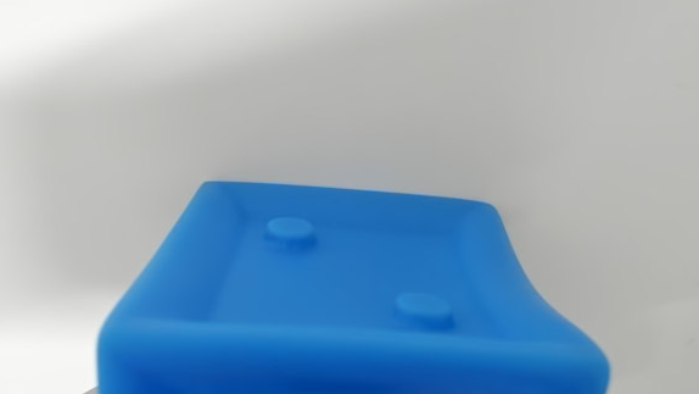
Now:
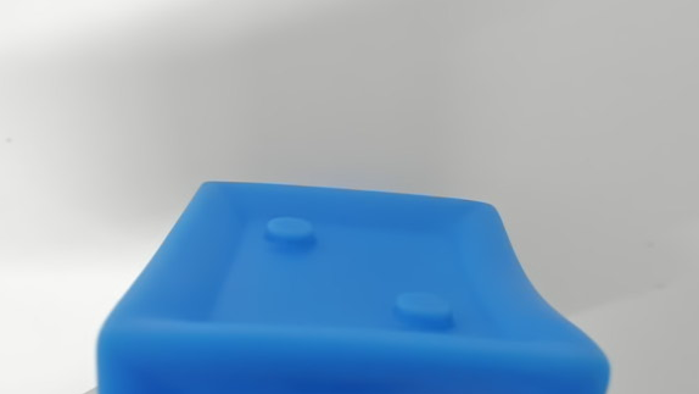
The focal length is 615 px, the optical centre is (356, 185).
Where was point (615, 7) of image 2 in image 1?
[673, 1]
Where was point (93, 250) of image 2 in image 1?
[39, 294]
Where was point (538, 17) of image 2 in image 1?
[579, 13]
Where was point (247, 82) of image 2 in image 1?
[222, 92]
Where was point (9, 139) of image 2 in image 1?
out of view
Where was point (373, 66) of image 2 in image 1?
[375, 73]
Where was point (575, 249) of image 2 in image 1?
[618, 292]
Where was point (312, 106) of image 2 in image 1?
[301, 122]
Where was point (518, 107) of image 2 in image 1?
[552, 123]
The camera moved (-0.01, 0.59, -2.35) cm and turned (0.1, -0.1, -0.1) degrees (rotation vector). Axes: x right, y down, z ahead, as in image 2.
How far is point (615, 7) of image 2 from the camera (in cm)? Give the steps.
Match in image 1: (673, 1)
Lens distortion: small
Without the rotation = (673, 1) rotated by (-0.1, 0.1, 0.1) degrees = (675, 3)
Parallax in x = 675 - 615 = 60 px
Pixels from centre = 675 - 356 = 319 px
Depth = (focal length * move right - pixels from centre * move ahead) / parallax = (615 * (-0.01) - 319 * (-2.35)) / 60 = (-6.15 - (-749.65)) / 60 = 743.5 / 60 = 12.4 cm
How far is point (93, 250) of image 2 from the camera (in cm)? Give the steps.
Match in image 1: (39, 294)
Lens distortion: small
Without the rotation = (39, 294) rotated by (-0.1, 0.1, 0.1) degrees = (40, 294)
Parallax in x = 40 - 93 = -53 px
Pixels from centre = 40 - 356 = -316 px
Depth = (focal length * move right - pixels from centre * move ahead) / parallax = (615 * (-0.01) - (-316) * (-2.35)) / (-53) = (-6.15 - 742.6) / (-53) = -748.75 / (-53) = 14.1 cm
